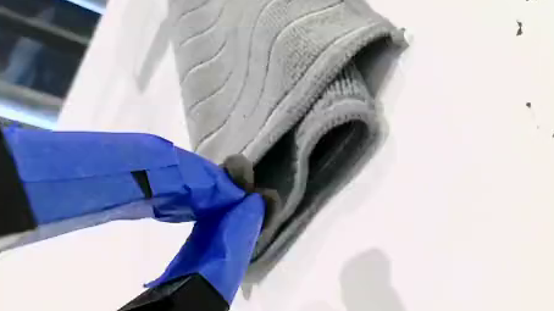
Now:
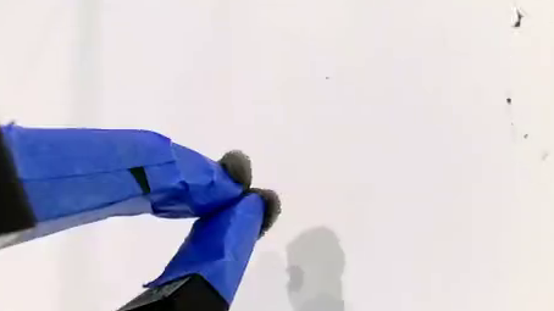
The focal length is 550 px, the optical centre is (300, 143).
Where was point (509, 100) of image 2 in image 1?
[529, 104]
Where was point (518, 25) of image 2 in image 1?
[520, 31]
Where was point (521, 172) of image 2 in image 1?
out of view
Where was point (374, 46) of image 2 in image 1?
[388, 94]
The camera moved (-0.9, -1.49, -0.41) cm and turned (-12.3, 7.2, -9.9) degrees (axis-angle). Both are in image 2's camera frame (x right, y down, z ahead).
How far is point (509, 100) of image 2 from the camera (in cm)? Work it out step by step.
Same point in image 1: (529, 104)
Lens distortion: small
Without the rotation = (529, 104) rotated by (12.3, -7.2, 9.9) degrees = (471, 21)
Disparity in y = 21 − 100 = -79 px
Pixels from centre = 21 − 143 = -122 px
Depth = (focal length × move down − pixels from centre × move ahead) / disparity = (550 × (-1.49) − (-122) × (-0.41)) / (-79) = (-819.5 − 50.02) / (-79) = -869.52 / (-79) = 11.0 cm
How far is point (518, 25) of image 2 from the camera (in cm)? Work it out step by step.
Same point in image 1: (520, 31)
Lens distortion: small
Without the rotation = (520, 31) rotated by (12.3, -7.2, 9.9) degrees = (480, -55)
Disparity in y = -55 − 25 = -80 px
Pixels from centre = -55 − 143 = -198 px
Depth = (focal length × move down − pixels from centre × move ahead) / disparity = (550 × (-1.49) − (-198) × (-0.41)) / (-80) = (-819.5 − 81.18) / (-80) = -900.68 / (-80) = 11.3 cm
